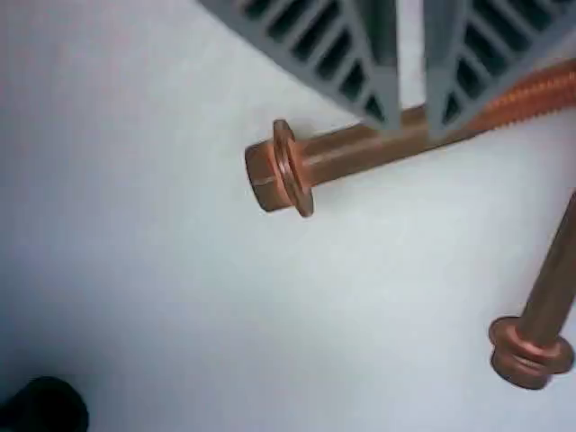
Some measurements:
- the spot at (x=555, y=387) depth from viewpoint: 16.5 centimeters.
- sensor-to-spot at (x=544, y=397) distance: 16.3 centimeters.
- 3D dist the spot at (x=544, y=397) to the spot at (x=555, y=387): 0.6 centimeters.
